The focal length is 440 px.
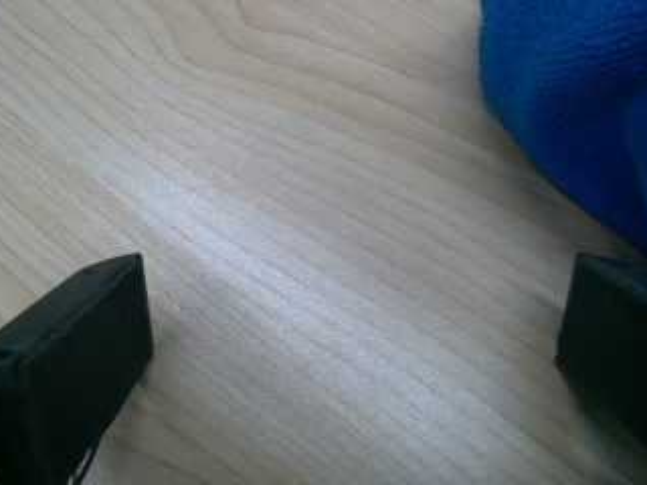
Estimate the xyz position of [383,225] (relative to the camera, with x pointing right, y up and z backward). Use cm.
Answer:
(1.5, 0.4, -11.2)

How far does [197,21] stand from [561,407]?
0.154 m

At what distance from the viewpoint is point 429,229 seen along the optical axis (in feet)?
0.366

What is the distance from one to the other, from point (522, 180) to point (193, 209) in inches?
3.46

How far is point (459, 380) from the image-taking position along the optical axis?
0.095m

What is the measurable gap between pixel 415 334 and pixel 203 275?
5.2 centimetres

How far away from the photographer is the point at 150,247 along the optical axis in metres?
0.109

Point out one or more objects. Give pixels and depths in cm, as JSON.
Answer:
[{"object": "cloth", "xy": [627, 122], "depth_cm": 8.5}]

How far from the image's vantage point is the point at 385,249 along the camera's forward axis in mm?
109

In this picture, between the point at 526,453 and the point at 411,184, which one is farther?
the point at 411,184

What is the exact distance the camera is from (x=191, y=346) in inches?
3.85

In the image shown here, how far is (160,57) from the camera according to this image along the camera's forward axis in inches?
5.49

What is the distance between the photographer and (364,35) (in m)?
0.144

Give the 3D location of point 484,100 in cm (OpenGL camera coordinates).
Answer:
(4.8, 4.2, -13.1)

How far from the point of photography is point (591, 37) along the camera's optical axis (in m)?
0.081

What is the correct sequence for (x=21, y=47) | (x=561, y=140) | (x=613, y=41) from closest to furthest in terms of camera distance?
(x=613, y=41)
(x=561, y=140)
(x=21, y=47)

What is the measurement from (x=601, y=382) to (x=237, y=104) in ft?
0.369

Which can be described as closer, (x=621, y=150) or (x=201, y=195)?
(x=621, y=150)
